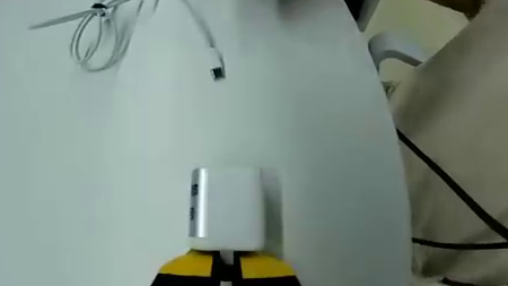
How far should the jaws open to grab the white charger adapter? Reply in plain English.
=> The span of the white charger adapter from edge to edge is 3.5 centimetres.
